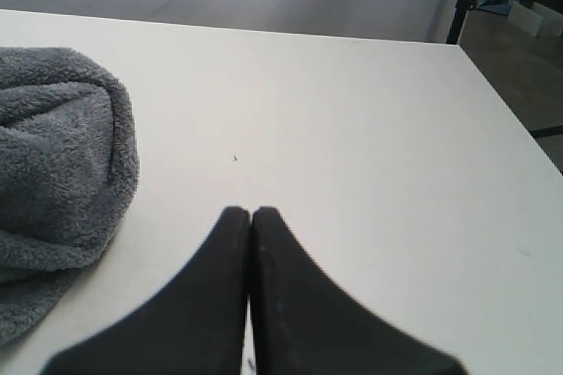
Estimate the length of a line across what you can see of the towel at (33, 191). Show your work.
True size ≈ 15.8 cm
Endpoints: (33, 48), (33, 326)
Apparent size = 326 - 48 = 278 px
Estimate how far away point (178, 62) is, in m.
0.568
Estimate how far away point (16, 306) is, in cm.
26.5
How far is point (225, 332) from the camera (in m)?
0.065
